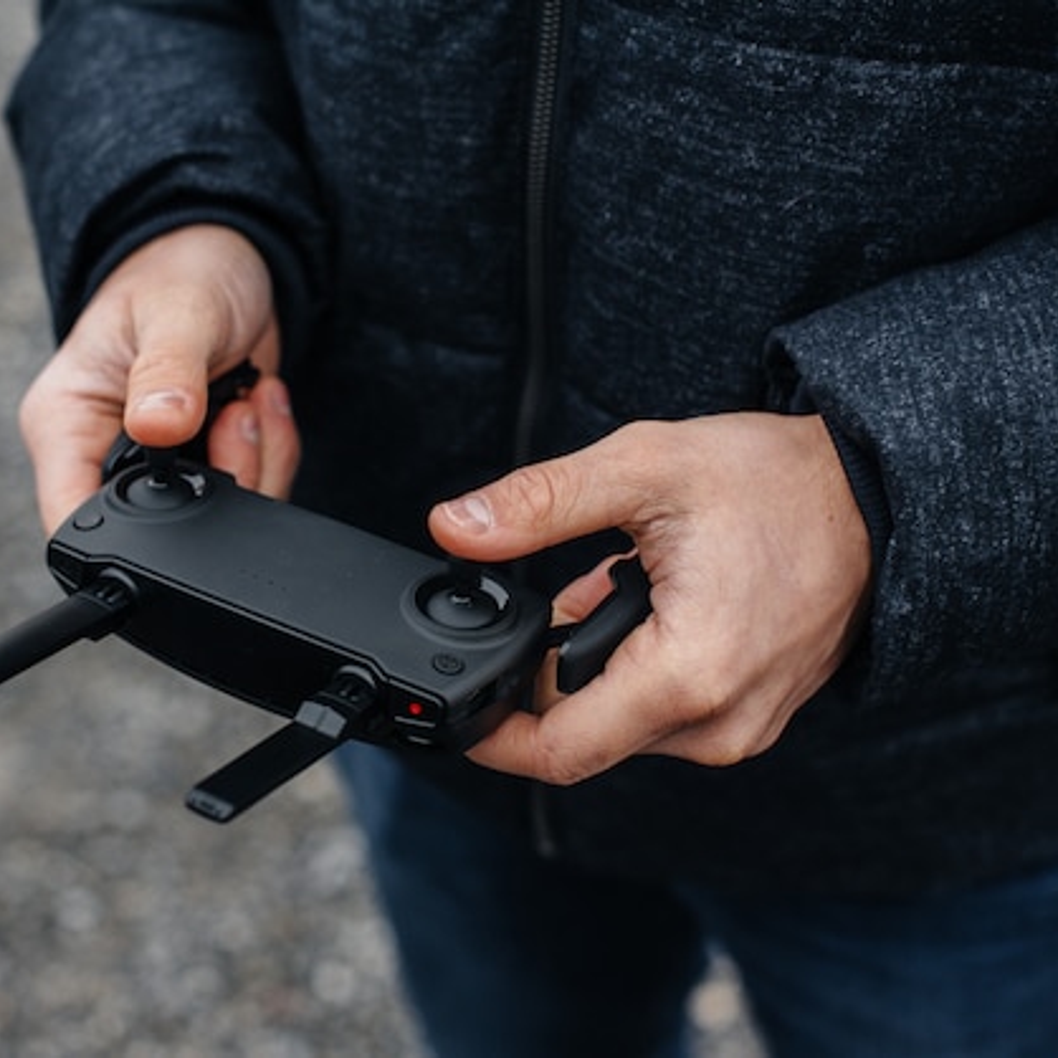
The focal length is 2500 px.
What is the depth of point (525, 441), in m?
0.74
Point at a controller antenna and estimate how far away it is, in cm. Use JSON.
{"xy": [46, 634], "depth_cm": 63.1}
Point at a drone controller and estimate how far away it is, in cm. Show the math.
Pixel: (294, 618)
Endpoints: (56, 578), (598, 669)
Apparent size = sqrt((598 - 56)^2 + (669 - 578)^2) = 550 px
Physical size ≈ 14.1 cm
Depth = focal length * physical size / apparent size = 2500 * 14.1 / 550 = 64.1 cm
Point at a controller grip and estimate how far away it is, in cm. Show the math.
Pixel: (603, 626)
Endpoints: (560, 689), (644, 568)
Apparent size = sqrt((644 - 560)^2 + (689 - 568)^2) = 147 px
Physical size ≈ 3.7 cm
Depth = focal length * physical size / apparent size = 2500 * 3.7 / 147 = 62.9 cm
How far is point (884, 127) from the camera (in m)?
0.63
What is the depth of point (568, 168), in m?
0.69
